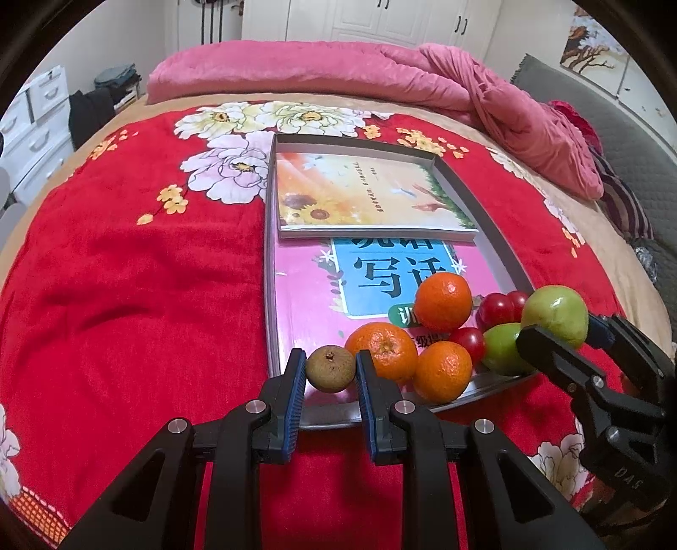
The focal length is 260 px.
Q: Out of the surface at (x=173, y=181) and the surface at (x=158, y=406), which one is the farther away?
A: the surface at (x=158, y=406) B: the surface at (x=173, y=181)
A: B
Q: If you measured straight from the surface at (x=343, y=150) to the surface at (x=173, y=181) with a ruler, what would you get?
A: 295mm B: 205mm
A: B
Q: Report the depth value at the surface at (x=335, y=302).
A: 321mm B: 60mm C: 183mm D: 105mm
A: C
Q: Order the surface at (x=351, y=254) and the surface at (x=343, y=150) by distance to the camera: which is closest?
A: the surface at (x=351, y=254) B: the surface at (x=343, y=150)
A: A
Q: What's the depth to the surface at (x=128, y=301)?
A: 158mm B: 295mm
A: A
